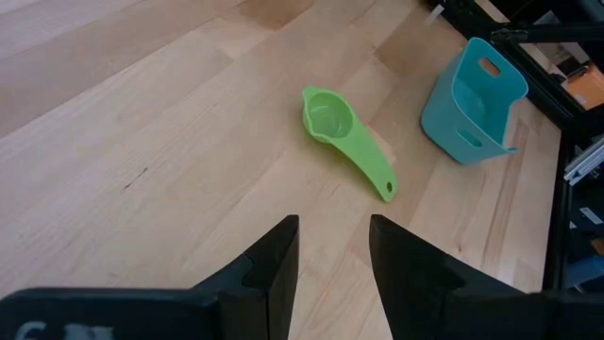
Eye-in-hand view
(1) Looking down the gripper's axis, how far ahead of the tips is the teal basket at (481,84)? Tell me briefly.
Solution: Still 0.35 m.
(2) sideways move needed to align with the teal basket? Tell me briefly.
Solution: 0.24 m right.
